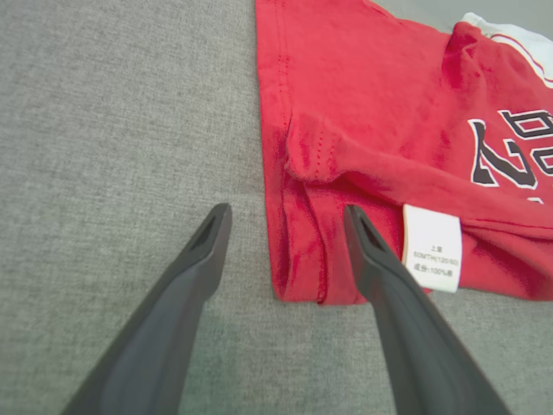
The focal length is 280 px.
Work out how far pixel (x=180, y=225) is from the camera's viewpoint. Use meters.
0.107 m, roughly.
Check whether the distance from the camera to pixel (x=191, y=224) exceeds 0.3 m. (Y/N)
N
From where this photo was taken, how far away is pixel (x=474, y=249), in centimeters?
Estimated at 14.1 cm.
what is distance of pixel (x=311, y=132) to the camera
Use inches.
Looks like 4.1 in.
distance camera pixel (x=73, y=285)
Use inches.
I'd say 3.5 in.
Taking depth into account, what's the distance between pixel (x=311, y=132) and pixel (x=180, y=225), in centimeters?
Approximately 6.1 cm.
